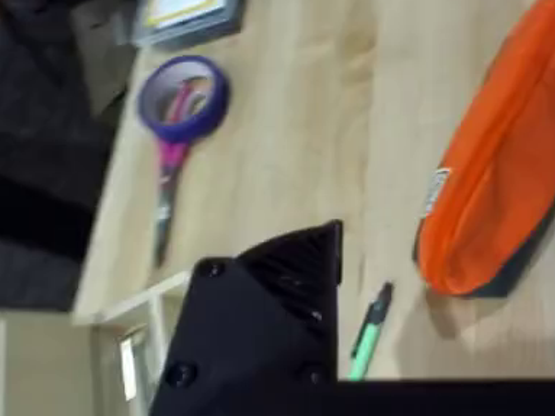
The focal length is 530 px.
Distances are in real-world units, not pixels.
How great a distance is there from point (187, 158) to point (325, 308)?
1.497ft

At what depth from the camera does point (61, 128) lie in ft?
7.197

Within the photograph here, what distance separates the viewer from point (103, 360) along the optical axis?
0.485m

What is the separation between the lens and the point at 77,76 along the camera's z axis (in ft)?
7.427

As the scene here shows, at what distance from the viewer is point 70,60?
2323 millimetres

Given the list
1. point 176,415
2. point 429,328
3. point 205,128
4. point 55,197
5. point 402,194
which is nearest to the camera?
point 176,415

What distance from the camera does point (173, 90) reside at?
604 millimetres

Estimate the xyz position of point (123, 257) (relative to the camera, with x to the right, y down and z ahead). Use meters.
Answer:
(-0.155, 0.050, 0.567)

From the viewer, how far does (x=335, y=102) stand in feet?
1.637

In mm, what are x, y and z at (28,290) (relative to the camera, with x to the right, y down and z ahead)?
(-873, 291, 2001)

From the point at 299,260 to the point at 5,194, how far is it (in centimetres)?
138.1

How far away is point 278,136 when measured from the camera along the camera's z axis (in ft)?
1.705

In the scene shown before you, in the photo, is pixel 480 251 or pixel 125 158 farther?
pixel 125 158

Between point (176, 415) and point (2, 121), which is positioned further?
point (2, 121)

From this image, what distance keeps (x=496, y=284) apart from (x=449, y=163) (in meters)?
0.096

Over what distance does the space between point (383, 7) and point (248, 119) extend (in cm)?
17.5

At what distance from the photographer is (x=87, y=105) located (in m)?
2.165

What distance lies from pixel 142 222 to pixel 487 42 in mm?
381

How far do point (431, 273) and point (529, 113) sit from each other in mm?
117

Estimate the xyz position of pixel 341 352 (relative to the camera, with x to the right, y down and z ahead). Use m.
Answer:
(0.050, 0.113, 0.411)

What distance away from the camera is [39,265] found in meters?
2.023

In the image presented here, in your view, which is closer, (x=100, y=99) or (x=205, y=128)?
(x=205, y=128)

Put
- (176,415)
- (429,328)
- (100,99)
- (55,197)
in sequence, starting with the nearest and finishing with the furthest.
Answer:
(176,415) < (429,328) < (55,197) < (100,99)
